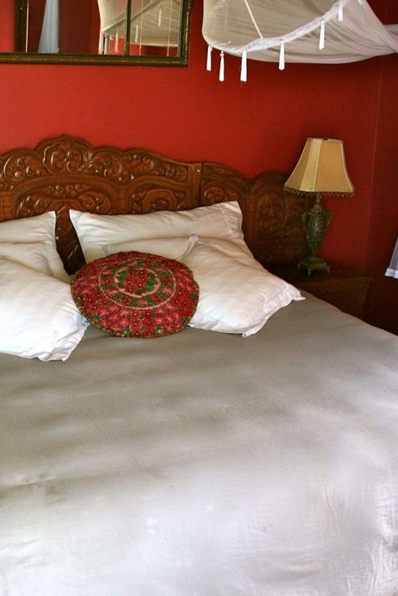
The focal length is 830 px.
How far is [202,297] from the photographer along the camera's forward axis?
329 cm

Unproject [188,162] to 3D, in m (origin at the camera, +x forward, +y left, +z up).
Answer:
(4.10, 0.05, 0.66)

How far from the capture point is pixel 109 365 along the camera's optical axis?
2.84 meters

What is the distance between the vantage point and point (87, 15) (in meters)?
3.70

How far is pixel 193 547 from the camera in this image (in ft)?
6.63

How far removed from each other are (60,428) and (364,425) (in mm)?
905

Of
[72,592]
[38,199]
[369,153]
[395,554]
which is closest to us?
[72,592]

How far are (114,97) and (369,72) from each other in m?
1.40

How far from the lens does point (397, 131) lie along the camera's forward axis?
4378 millimetres

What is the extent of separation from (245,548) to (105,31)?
2535 millimetres

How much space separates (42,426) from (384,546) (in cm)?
103

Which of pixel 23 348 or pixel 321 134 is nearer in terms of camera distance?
pixel 23 348

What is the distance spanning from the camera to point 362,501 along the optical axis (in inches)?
88.4

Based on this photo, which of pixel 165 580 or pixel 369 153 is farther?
pixel 369 153

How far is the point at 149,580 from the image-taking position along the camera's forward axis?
196 centimetres

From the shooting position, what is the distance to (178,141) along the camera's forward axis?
4.08 meters

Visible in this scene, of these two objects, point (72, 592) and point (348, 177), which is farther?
point (348, 177)

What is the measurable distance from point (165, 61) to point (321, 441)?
7.29 ft

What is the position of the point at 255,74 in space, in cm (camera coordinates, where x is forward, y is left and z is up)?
(417, -28, 109)

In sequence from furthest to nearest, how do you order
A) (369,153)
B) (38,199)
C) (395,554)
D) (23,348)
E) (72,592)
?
1. (369,153)
2. (38,199)
3. (23,348)
4. (395,554)
5. (72,592)

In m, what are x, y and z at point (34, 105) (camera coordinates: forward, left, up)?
(3.70, 0.73, 0.85)

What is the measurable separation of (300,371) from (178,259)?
96cm

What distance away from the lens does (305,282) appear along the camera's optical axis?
162 inches
